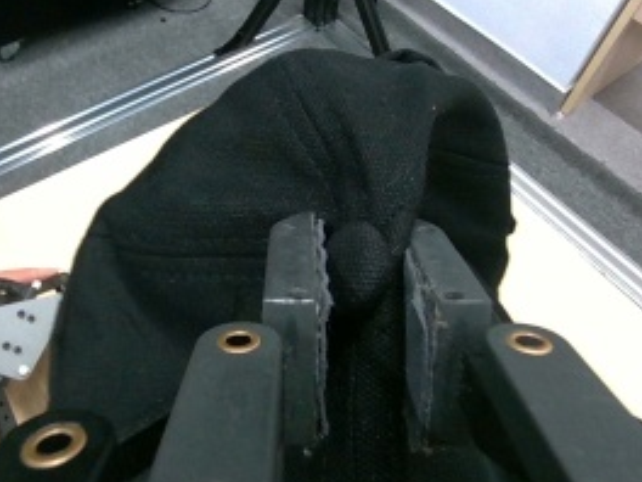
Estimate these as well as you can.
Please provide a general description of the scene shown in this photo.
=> A robotic gripper with two dark jaws is positioned over a large piece of black fabric, with a fold of the fabric between the jaws. The fabric rests on a pale surface with metallic edging. Grey carpeting and dark stand legs are visible in the background.
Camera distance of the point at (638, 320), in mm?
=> 514mm
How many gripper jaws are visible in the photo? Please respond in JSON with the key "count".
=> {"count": 2}
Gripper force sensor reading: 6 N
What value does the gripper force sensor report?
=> The reading is 6 N.
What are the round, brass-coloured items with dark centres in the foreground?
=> They are metal fittings, resembling ring-shaped bushings, set into the dark parts of the gripper.
